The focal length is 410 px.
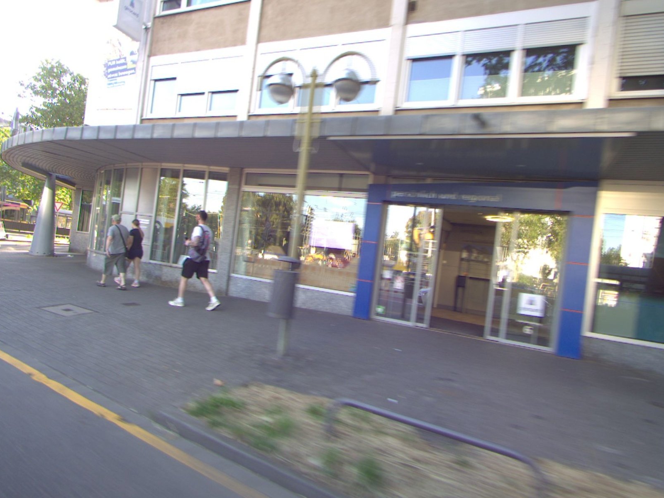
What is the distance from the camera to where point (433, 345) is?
6.84 metres

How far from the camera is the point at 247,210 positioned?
34.1ft

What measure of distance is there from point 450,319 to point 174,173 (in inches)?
322

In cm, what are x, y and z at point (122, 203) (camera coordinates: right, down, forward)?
(-580, -119, 1126)

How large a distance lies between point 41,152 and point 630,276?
13.9 metres

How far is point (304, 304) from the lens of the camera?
9.08 meters

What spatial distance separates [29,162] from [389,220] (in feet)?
40.0

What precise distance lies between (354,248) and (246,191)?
298cm

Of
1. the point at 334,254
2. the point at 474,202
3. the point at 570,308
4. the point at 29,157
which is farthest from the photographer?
the point at 29,157

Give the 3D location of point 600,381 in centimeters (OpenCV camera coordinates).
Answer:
(376, 179, 575)

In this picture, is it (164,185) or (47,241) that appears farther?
(47,241)

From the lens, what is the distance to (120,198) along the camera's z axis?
39.7 feet

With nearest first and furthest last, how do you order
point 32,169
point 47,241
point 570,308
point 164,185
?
point 570,308
point 164,185
point 32,169
point 47,241

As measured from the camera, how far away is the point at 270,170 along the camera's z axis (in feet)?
31.8

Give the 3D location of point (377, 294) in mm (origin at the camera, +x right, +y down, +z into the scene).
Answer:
(935, 920, 8539)

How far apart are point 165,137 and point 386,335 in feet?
18.2

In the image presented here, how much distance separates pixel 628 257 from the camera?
6883 millimetres

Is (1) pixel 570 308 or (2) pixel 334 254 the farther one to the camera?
(2) pixel 334 254

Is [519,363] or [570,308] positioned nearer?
[519,363]

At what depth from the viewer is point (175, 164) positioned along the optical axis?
10.4 m

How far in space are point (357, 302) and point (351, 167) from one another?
2.66m

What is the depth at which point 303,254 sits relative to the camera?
10.3 meters

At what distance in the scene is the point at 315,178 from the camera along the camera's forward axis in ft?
32.1
